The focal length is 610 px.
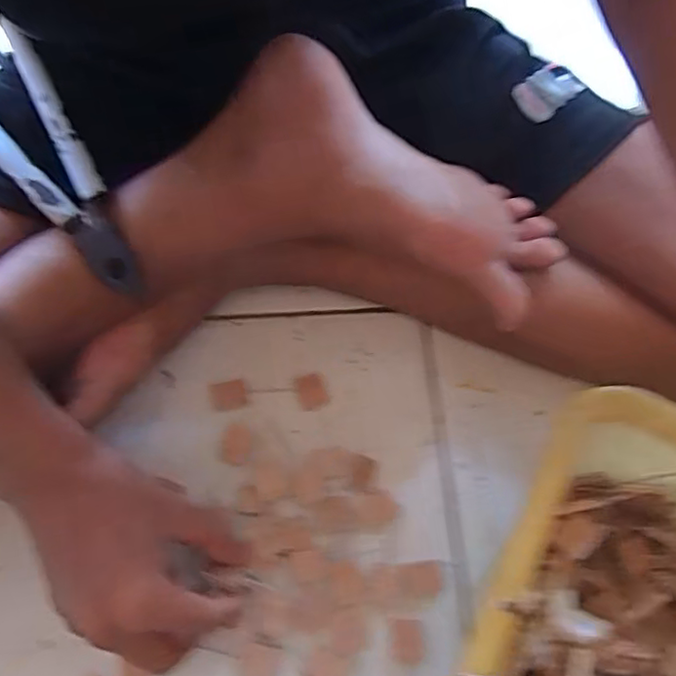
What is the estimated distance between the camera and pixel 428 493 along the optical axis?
43.3cm

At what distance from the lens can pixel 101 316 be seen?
0.386 m

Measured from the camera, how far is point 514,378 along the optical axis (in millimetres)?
463

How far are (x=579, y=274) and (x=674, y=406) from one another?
10.6cm

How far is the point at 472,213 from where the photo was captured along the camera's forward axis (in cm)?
39.7

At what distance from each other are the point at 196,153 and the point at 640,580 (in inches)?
14.70

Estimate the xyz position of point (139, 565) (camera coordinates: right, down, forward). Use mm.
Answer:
(-105, 118, 324)

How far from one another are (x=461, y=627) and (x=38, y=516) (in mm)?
264

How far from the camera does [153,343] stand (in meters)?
0.412

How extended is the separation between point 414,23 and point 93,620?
0.424m

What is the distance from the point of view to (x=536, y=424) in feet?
1.490

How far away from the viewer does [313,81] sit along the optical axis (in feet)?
1.214

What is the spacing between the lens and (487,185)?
415 mm

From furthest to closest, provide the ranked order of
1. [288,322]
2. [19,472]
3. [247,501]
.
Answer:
1. [288,322]
2. [247,501]
3. [19,472]

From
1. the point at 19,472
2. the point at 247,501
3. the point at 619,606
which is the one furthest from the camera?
the point at 247,501

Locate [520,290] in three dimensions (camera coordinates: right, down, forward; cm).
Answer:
(11.6, -3.1, 39.2)

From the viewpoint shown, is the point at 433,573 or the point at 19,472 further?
the point at 433,573

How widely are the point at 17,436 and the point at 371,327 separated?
251 millimetres

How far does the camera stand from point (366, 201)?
1.274 ft

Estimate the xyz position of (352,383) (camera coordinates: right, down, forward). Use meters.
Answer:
(0.010, 0.033, 0.454)

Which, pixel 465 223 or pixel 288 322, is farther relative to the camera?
pixel 288 322

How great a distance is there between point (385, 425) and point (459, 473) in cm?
6.0

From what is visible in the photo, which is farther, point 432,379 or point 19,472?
point 432,379
